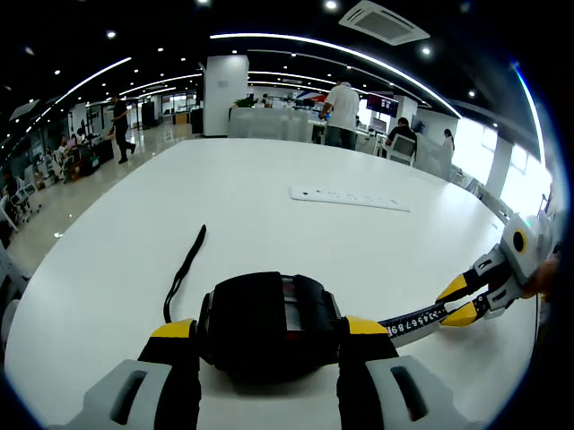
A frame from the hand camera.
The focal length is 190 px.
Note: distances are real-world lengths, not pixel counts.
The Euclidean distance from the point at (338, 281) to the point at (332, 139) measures 290.4 cm.
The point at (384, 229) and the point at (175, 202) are 37.1 cm apart.
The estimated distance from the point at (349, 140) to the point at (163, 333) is 303.4 cm.
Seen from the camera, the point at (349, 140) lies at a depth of 252.1 cm.
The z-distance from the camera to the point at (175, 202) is 29.9 cm.
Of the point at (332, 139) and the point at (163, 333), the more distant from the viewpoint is the point at (332, 139).
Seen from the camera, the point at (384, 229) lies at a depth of 29.6 cm.
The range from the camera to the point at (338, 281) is 20.0 cm.
